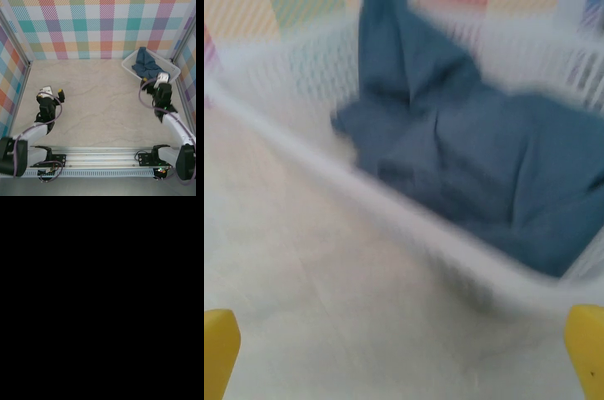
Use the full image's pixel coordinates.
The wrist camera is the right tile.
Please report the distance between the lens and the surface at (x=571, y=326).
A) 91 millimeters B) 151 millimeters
A)
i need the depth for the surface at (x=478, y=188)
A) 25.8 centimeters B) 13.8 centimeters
A)
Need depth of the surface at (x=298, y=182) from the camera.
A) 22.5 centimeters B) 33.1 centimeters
B)
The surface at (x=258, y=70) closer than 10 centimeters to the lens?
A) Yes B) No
B)
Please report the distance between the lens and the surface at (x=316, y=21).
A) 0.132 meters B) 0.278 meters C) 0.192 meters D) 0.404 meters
D)
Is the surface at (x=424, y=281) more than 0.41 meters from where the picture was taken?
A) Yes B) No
B)
